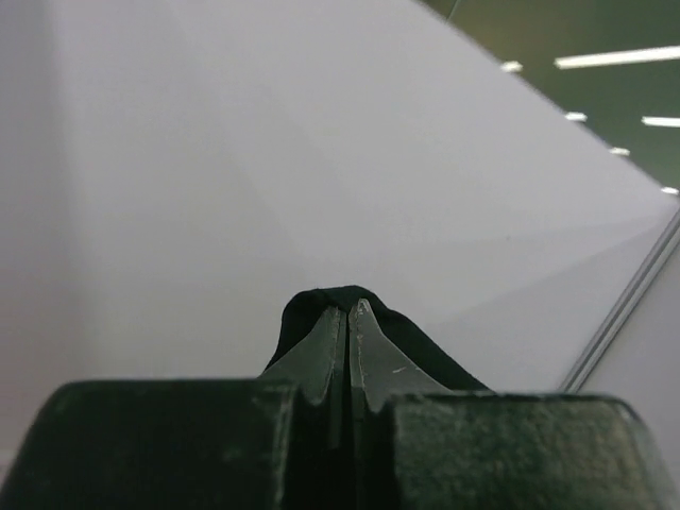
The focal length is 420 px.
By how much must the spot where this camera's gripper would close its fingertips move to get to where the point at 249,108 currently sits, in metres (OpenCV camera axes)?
(-0.127, -0.211, 0.392)

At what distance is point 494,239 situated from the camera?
0.741 meters

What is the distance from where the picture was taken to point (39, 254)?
539mm

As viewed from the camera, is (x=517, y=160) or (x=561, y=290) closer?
(x=517, y=160)

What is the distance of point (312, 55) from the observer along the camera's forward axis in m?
0.538

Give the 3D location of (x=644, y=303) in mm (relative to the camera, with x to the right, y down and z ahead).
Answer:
(652, 104, 895)

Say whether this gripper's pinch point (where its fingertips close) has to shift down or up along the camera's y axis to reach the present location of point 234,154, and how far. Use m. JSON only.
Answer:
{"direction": "up", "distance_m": 0.156}

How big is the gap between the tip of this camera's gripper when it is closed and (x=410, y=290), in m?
0.596

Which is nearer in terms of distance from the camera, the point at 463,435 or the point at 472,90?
the point at 463,435

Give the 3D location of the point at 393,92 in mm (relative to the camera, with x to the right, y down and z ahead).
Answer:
(68, -231, 587)

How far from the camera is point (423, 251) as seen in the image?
2.322 ft

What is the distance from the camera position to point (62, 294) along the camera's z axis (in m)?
0.568

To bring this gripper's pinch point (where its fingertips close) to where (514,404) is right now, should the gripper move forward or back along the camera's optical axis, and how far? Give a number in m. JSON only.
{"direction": "back", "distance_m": 0.117}

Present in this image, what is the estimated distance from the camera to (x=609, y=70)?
0.839 m

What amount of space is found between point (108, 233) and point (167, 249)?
0.076 metres

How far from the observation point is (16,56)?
45.1 cm

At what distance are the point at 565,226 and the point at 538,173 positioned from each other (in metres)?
0.136

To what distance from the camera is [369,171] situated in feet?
2.046

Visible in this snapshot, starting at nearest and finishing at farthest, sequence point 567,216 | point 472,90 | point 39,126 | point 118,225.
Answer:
point 39,126 < point 118,225 < point 472,90 < point 567,216

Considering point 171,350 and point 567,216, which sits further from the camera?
point 567,216

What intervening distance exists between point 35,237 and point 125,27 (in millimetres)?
288

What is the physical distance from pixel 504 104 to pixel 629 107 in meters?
0.450

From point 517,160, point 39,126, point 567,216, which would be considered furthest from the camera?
point 567,216

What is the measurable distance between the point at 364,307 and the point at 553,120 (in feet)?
2.233

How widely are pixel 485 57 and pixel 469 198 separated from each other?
21.3 cm

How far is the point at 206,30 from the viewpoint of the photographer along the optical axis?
0.493 metres

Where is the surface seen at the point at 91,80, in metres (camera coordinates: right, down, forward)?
(-0.296, -0.205, 0.480)
